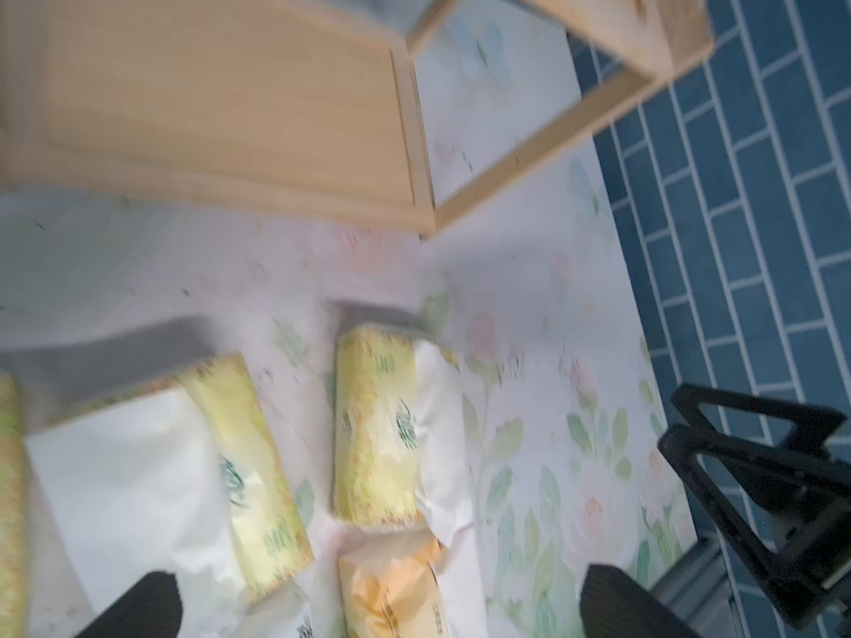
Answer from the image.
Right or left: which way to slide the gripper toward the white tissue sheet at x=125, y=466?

left

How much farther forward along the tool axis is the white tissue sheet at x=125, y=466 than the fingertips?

roughly 8.6 centimetres

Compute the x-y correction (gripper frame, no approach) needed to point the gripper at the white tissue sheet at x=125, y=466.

left by 11.7 centimetres; down by 5.1 centimetres

